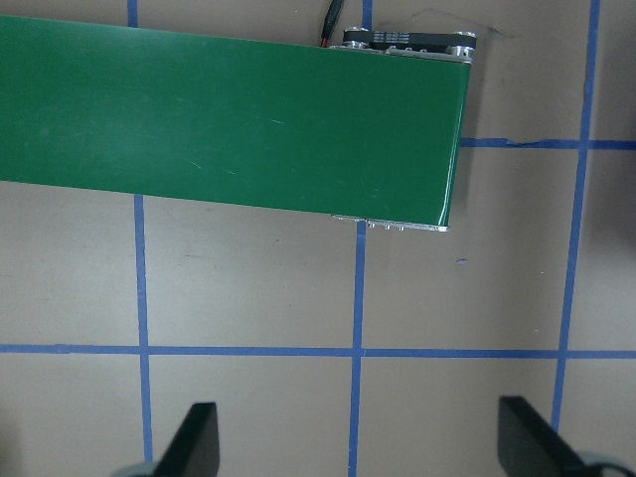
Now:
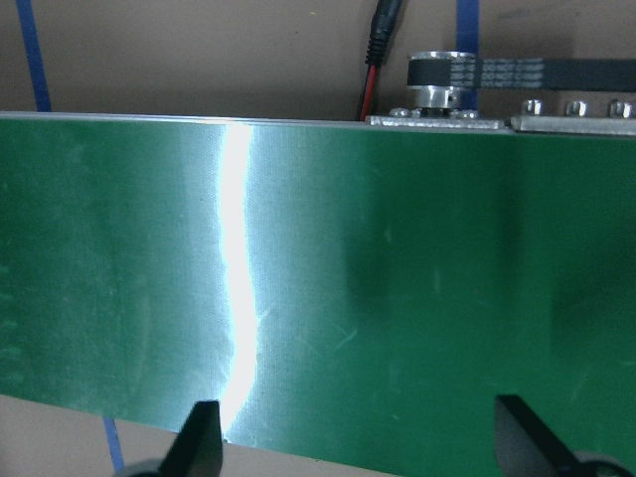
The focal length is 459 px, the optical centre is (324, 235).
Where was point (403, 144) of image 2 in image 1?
[345, 57]
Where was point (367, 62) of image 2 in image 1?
[322, 35]
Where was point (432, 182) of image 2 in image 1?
[356, 73]
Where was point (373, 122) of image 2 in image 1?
[332, 48]
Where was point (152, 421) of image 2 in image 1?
[208, 199]
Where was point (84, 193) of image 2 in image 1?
[190, 71]
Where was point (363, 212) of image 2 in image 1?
[327, 85]
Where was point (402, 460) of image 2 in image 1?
[339, 206]
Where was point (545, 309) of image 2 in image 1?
[398, 128]
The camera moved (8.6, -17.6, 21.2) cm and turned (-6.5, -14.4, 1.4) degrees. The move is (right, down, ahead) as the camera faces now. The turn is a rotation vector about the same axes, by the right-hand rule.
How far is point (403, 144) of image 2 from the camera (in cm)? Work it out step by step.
Match in image 1: (345, 57)
Lens distortion: small
Without the rotation = (345, 57) rotated by (6.5, 14.4, -1.4) degrees = (464, -18)
Disparity in y = -18 - 144 = -162 px
Pixels from centre = -18 - 235 = -253 px
Depth = (focal length × move down - pixels from centre × move ahead) / disparity = (459 × (-17.6) - (-253) × 21.2) / (-162) = (-8078.4 - (-5363.6)) / (-162) = -2714.8 / (-162) = 16.8 cm
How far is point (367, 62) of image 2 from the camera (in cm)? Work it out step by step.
Match in image 1: (322, 35)
Lens distortion: small
Without the rotation = (322, 35) rotated by (6.5, 14.4, -1.4) degrees = (437, -40)
Disparity in y = -40 - 62 = -102 px
Pixels from centre = -40 - 235 = -275 px
Depth = (focal length × move down - pixels from centre × move ahead) / disparity = (459 × (-17.6) - (-275) × 21.2) / (-102) = (-8078.4 - (-5830)) / (-102) = -2248.4 / (-102) = 22.0 cm
